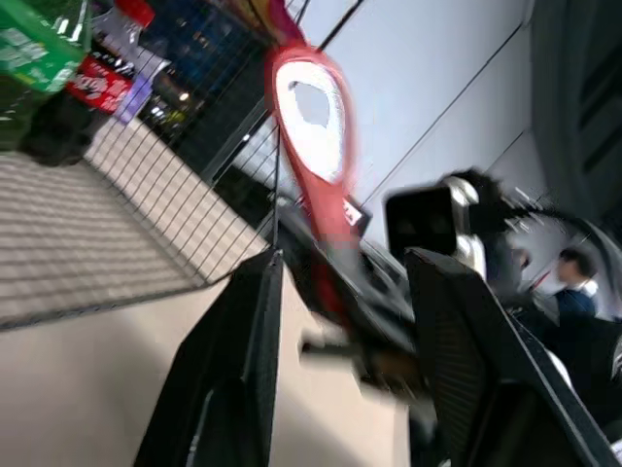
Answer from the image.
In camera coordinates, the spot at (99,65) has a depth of 29.2cm.
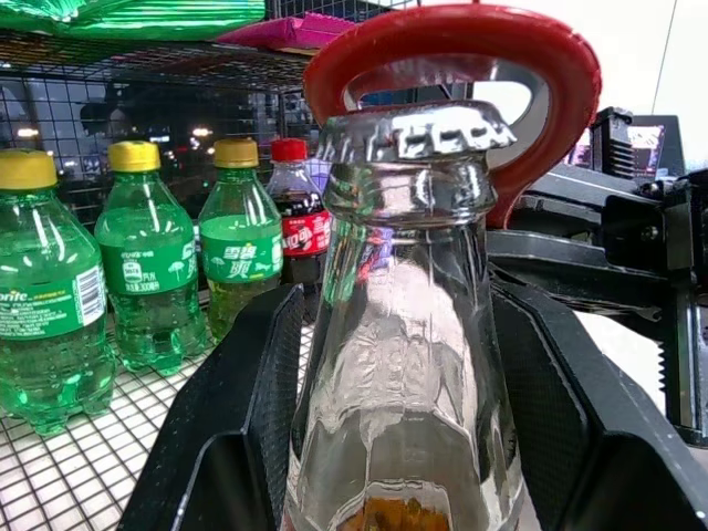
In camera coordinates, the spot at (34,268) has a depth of 22.5cm.
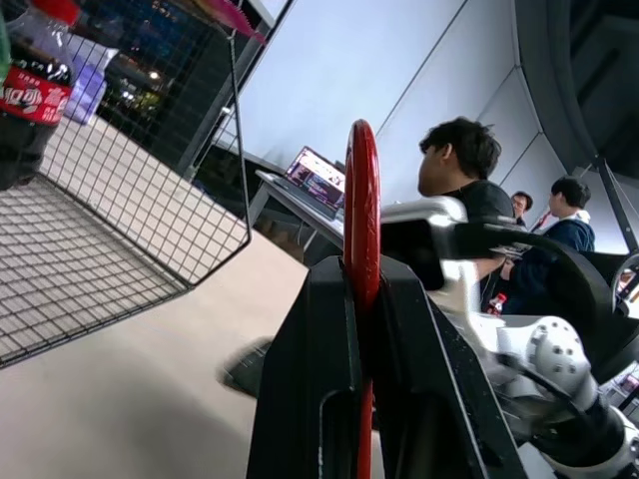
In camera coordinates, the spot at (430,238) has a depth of 18.3cm.
